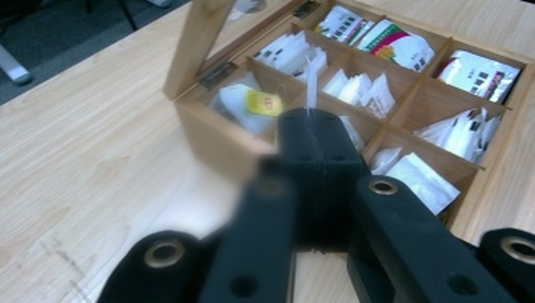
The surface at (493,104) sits 25 cm from the camera.
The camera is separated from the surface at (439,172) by 23 cm.
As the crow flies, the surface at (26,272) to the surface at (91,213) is 6 cm.
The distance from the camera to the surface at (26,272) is 26 cm.
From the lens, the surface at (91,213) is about 29 cm away.
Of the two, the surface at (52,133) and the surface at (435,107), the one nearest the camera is the surface at (435,107).
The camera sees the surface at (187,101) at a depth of 27 cm.
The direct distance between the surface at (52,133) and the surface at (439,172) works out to 38 cm.
